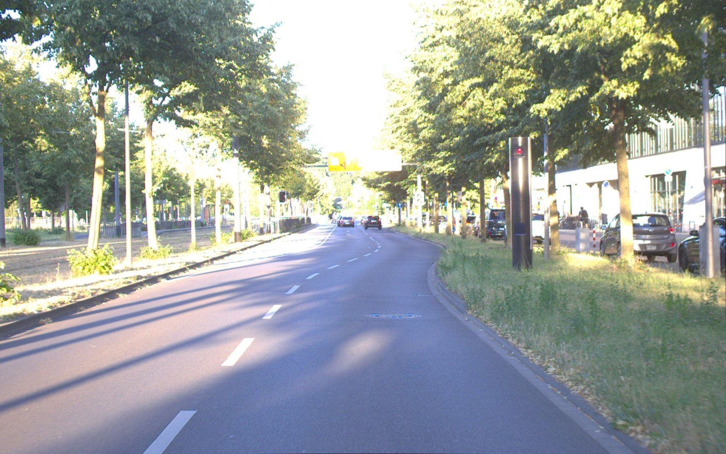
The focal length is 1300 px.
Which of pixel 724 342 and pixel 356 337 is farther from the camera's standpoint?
pixel 356 337

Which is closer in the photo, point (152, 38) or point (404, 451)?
point (404, 451)

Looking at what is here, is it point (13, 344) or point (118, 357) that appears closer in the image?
point (118, 357)

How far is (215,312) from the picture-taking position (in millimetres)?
21558

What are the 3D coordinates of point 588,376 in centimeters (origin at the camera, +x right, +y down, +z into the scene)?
(203, 136, 1156)

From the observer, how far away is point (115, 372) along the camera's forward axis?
13086mm

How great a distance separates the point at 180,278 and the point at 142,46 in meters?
6.22

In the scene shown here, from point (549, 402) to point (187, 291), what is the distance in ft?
56.6

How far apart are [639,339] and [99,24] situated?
1590 cm

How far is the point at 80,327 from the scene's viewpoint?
60.7 ft

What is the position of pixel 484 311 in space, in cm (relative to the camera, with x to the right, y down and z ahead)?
(187, 133, 1958)

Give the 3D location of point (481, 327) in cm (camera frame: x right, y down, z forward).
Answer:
(173, 150, 1856)

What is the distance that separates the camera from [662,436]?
27.3ft

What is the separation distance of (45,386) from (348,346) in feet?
15.4

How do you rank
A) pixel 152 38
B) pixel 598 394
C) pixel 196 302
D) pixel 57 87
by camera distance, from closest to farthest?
1. pixel 598 394
2. pixel 196 302
3. pixel 152 38
4. pixel 57 87

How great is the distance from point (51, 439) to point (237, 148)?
50215mm

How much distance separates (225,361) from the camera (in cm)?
1414

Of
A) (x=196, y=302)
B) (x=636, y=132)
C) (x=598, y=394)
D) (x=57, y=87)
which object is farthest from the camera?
(x=57, y=87)

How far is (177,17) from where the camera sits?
28.1 meters

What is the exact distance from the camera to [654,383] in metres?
10.7

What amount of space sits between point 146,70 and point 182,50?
995mm

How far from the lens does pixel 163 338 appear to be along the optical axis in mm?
16704

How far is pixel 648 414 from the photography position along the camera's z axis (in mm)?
8845
